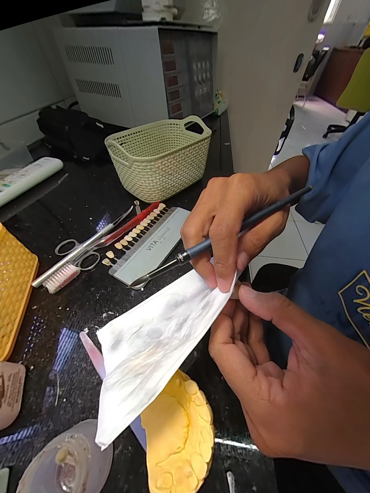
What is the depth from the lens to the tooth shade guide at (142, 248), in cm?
24.3
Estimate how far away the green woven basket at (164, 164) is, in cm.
30.9
